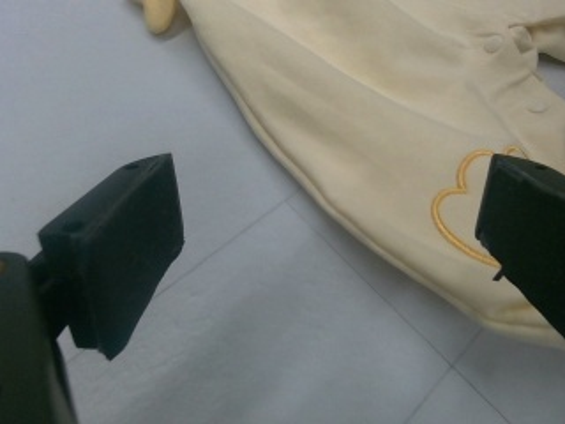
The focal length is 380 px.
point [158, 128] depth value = 18.5 centimeters
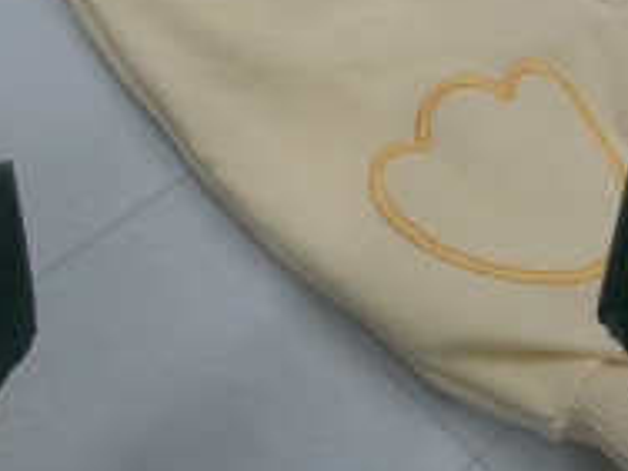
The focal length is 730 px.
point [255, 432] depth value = 14.4 centimeters
